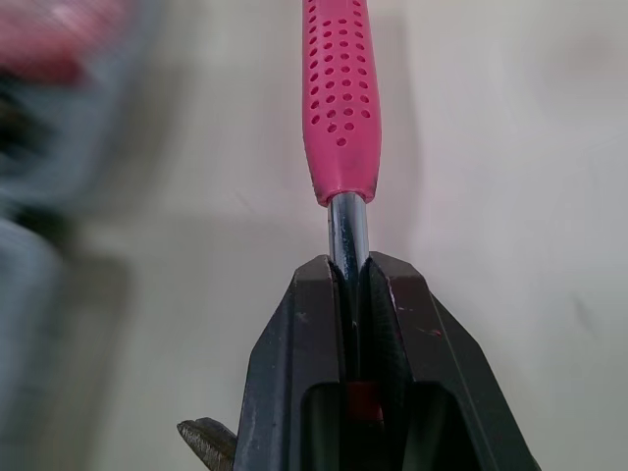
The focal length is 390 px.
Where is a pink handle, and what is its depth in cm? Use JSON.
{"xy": [340, 97], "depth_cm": 10.5}
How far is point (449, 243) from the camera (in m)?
0.116
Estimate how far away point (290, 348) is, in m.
0.062
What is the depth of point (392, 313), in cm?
6.7
